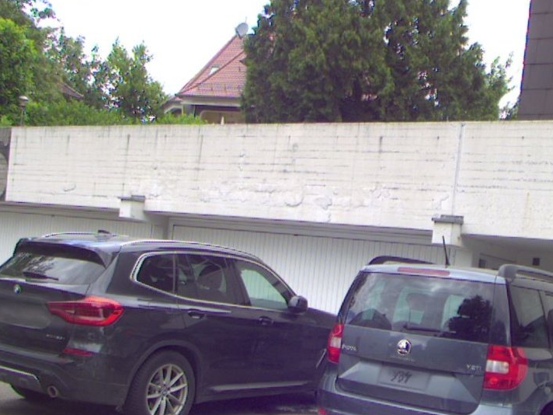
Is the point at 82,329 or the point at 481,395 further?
the point at 82,329

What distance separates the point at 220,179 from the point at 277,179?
1028 millimetres

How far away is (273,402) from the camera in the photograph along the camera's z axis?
8.92 m

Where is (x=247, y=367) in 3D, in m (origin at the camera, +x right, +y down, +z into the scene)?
(-0.28, 1.49, 7.35)

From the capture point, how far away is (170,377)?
6.67 metres

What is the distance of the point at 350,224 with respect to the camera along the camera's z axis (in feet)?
33.3

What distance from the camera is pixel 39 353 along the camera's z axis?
20.4 ft

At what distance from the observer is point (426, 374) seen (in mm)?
5078

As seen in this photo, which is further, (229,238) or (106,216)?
(106,216)

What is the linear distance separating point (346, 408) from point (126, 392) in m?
1.95

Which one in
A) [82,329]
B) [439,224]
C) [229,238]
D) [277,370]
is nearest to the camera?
[82,329]

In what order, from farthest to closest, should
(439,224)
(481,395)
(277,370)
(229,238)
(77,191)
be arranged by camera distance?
(77,191)
(229,238)
(439,224)
(277,370)
(481,395)

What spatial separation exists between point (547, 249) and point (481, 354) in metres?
5.32

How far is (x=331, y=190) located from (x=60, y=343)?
16.5ft

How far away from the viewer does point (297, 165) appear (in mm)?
10775

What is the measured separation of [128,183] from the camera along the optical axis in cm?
1268

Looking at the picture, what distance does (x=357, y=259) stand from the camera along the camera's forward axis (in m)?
10.7

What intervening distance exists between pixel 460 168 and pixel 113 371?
5.05m

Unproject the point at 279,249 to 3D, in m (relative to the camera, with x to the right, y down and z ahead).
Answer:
(0.07, 0.61, 11.50)

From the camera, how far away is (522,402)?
482 cm

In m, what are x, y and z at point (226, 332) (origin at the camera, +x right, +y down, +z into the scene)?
(-0.46, 1.13, 7.20)

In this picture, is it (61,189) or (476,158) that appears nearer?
(476,158)

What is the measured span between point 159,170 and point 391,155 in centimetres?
403
